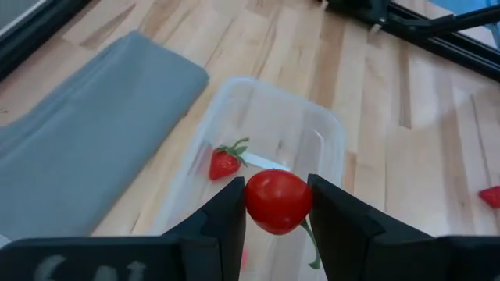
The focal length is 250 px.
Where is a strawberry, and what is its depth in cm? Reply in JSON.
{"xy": [226, 161], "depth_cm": 24.8}
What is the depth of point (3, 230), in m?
0.188
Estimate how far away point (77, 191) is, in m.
0.220
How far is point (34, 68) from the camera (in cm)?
27.4
